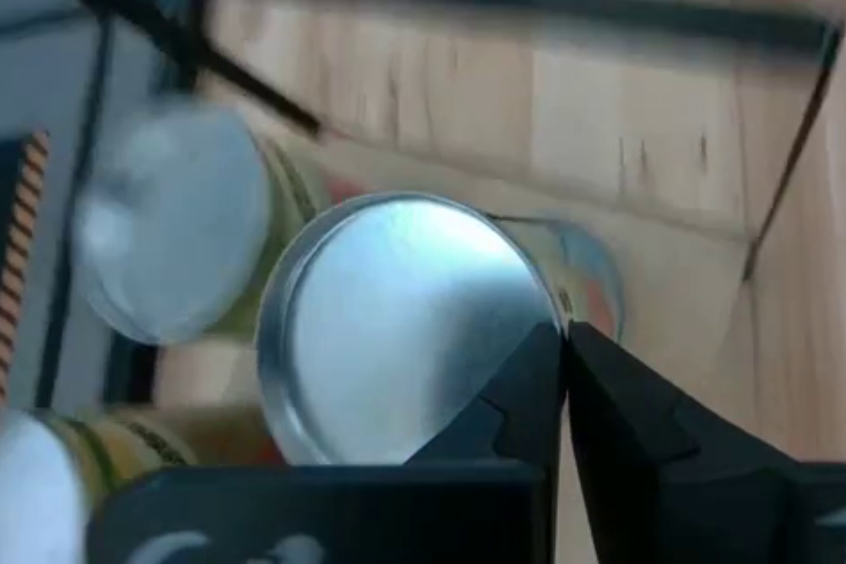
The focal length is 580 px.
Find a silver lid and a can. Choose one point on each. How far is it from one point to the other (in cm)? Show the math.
Silver lid: pixel (405, 303), depth ≈ 11.5 cm
Can: pixel (200, 198), depth ≈ 15.0 cm
Difference in the image plane ≈ 6.5 cm
Depth difference = 15.0 − 11.5 = 3.5 cm
Total distance = √(difference in the image plane² + depth difference²) = √(6.5² + 3.5²) = 7.4 cm
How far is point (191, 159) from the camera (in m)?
0.15
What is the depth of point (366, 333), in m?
0.12
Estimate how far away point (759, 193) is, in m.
0.24
